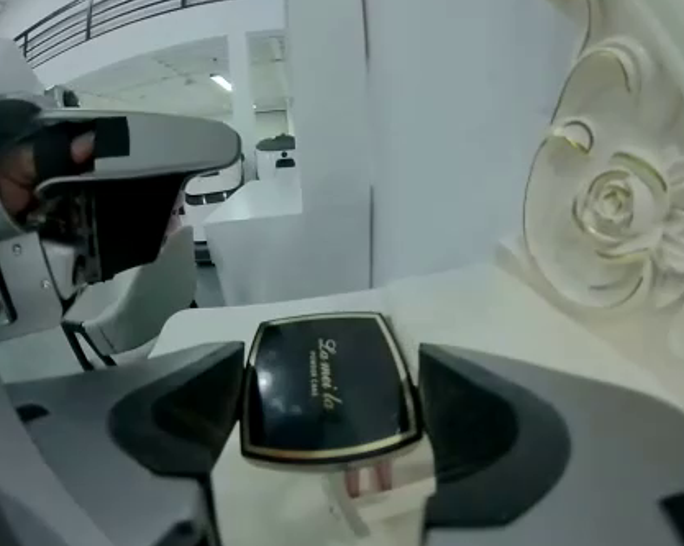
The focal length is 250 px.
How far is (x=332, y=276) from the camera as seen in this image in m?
0.91

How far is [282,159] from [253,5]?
1920mm

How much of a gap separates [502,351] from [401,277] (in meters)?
0.51

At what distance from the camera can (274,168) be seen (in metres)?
1.83

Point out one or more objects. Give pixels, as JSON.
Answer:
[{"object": "compact", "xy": [328, 387]}]

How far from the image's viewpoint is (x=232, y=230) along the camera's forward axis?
2.450 ft

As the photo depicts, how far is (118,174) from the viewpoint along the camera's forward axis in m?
0.08

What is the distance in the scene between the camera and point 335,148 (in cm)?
69.5

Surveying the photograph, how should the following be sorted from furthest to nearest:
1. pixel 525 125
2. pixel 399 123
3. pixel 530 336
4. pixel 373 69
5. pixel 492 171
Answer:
pixel 373 69 > pixel 399 123 > pixel 492 171 > pixel 525 125 > pixel 530 336

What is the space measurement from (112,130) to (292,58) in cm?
73.5

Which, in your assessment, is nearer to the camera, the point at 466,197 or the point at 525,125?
the point at 525,125

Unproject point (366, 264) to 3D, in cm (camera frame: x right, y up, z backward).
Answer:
(9.1, 2.9, -92.0)

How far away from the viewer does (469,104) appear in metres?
0.27

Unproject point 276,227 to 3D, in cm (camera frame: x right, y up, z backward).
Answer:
(-21.5, 14.7, -77.7)

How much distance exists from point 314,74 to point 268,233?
1.720 feet

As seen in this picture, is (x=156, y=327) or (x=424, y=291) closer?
(x=424, y=291)

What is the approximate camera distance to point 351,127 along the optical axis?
26.41 inches

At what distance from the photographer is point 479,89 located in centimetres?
24.0
